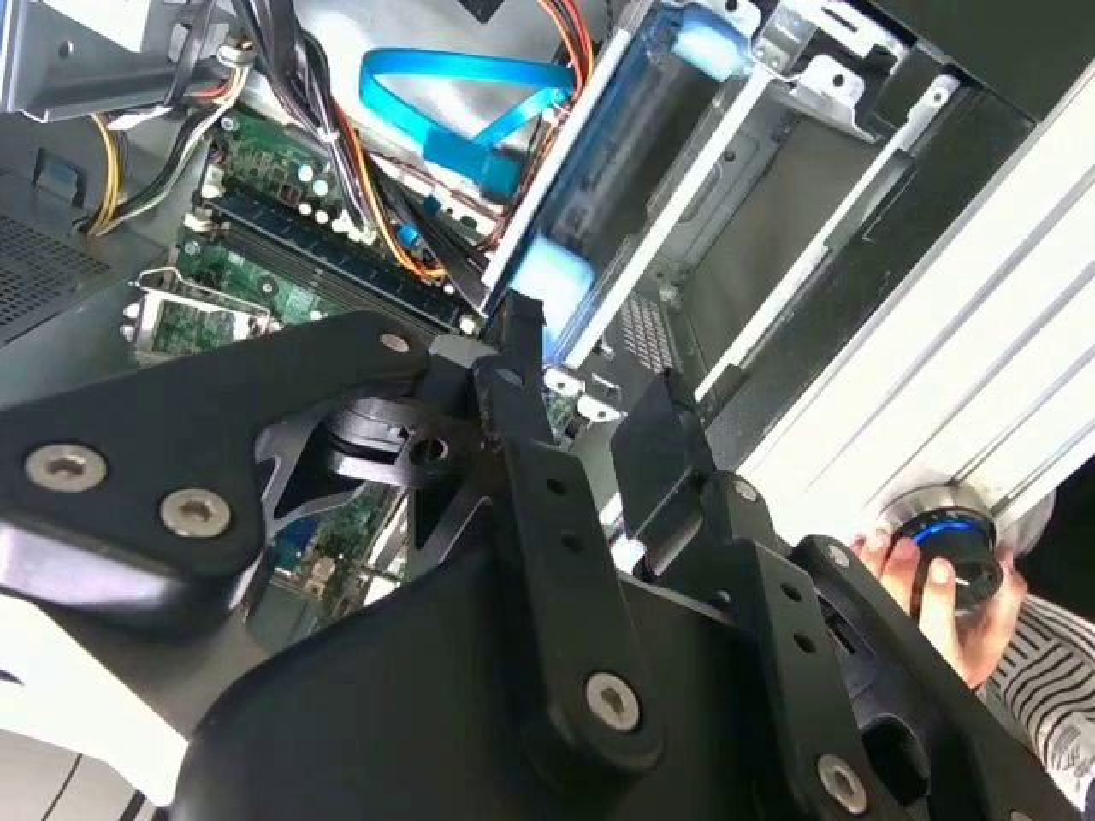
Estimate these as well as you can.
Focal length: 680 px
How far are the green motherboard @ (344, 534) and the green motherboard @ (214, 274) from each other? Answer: 7.5 inches
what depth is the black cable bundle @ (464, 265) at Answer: 11.7 inches
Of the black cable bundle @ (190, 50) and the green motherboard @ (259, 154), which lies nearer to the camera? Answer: the black cable bundle
